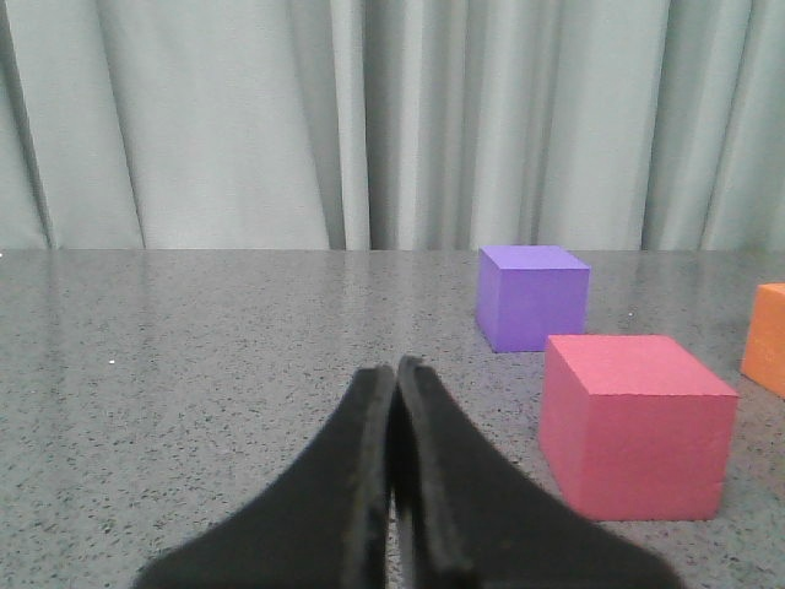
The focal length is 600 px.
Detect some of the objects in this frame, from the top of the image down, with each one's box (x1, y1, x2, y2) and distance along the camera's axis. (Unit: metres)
- white curtain: [0, 0, 785, 250], 0.628 m
- purple box: [476, 245, 590, 352], 0.399 m
- red box: [540, 335, 738, 520], 0.240 m

